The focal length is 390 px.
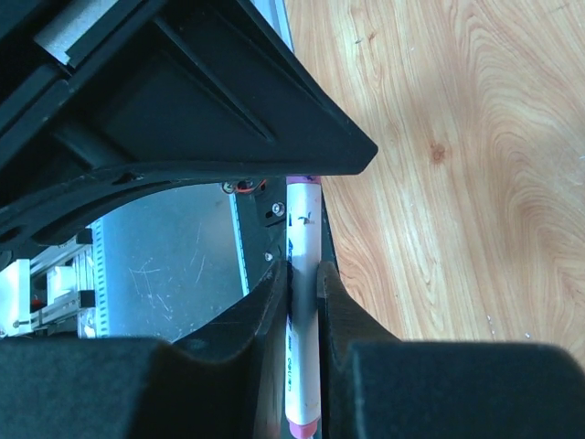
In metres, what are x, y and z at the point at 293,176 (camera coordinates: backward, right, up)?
(-0.139, 0.001, 0.015)

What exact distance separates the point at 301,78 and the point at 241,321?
0.082 m

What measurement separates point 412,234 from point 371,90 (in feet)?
0.442

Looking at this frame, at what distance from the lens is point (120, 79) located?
116mm

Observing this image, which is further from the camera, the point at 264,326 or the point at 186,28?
the point at 186,28

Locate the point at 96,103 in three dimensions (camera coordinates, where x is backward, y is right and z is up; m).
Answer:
(-0.114, -0.055, 0.033)

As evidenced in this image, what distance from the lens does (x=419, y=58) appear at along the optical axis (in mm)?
314

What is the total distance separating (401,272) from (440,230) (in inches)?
1.80

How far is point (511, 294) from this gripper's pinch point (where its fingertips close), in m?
0.180

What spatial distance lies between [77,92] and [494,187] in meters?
0.256

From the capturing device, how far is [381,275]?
12.72 inches

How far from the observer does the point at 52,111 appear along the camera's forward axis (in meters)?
0.103

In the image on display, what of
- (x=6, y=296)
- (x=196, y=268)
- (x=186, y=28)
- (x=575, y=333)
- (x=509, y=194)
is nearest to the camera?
(x=186, y=28)

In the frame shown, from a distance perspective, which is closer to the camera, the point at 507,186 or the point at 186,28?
the point at 186,28

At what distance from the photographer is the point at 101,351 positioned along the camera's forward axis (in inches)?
1.36

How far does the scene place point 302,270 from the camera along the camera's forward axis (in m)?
0.136

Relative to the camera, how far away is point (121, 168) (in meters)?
0.110

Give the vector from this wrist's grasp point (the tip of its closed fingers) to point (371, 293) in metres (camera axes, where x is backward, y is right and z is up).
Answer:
(-0.180, 0.062, -0.044)

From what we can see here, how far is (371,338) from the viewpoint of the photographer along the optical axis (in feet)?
0.255

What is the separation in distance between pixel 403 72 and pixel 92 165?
28.2cm

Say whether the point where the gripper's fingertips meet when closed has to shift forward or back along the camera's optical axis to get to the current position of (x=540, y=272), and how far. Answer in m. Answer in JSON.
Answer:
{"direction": "forward", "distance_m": 0.094}

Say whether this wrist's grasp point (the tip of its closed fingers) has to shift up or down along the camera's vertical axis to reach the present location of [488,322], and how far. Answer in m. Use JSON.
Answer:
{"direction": "down", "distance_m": 0.053}

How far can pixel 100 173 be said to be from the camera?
4.24 inches

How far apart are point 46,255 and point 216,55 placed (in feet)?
2.748

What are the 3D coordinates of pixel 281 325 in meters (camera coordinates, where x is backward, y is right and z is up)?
(-0.104, -0.002, -0.028)

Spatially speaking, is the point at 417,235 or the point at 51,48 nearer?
the point at 51,48

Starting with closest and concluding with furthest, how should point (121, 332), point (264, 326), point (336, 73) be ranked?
point (264, 326), point (336, 73), point (121, 332)
